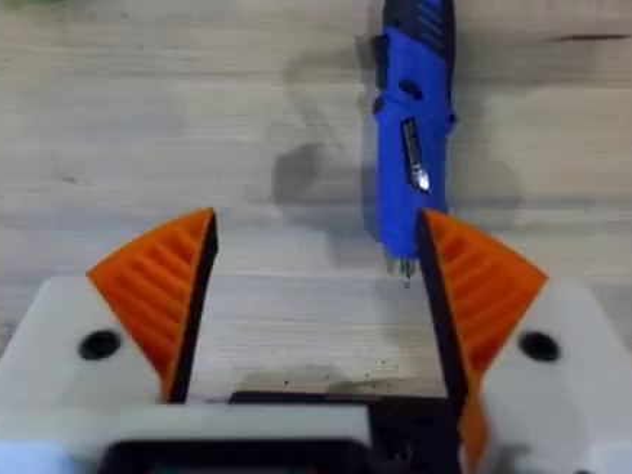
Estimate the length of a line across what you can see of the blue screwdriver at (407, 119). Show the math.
True size ≈ 5.1 cm
Opposite edges: (376, 119), (454, 119)
Apparent size = 454 − 376 = 78 px
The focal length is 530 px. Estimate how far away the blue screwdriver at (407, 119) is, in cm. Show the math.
Distance = focal length × true size ÷ apparent size = 530 × 5.1 ÷ 78 = 34.7 cm
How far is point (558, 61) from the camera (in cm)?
36.9
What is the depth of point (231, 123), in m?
0.39
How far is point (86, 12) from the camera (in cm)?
37.2
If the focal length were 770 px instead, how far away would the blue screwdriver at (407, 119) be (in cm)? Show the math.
Distance = focal length × true size ÷ apparent size = 770 × 5.1 ÷ 78 = 50.3 cm
